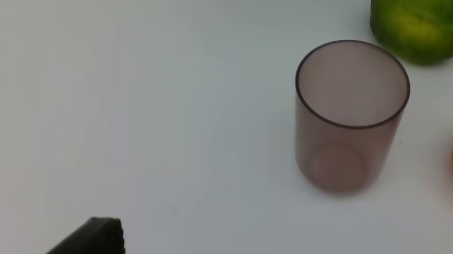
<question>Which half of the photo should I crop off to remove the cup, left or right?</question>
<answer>right</answer>
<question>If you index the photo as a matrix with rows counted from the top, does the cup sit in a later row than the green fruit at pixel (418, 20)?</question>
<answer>yes</answer>
